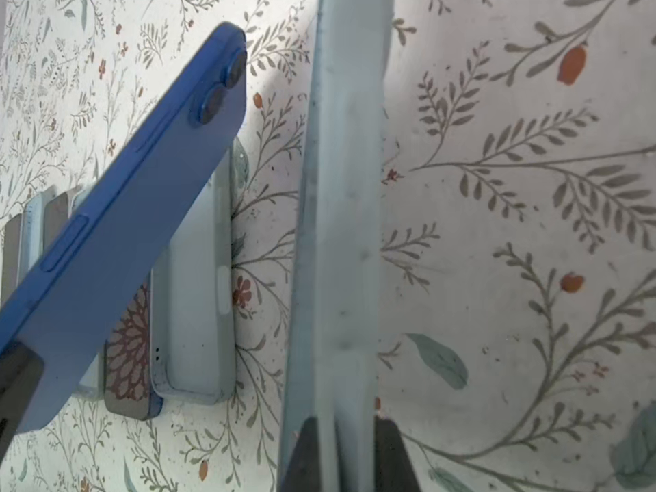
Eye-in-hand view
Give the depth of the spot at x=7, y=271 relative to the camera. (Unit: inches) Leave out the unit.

21.5

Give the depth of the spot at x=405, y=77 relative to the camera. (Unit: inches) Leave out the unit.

6.8

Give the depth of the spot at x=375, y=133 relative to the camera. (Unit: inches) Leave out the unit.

2.9

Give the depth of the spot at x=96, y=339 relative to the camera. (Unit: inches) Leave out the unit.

7.1

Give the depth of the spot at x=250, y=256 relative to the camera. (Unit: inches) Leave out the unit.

9.5

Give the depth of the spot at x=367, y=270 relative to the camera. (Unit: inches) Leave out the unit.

2.9

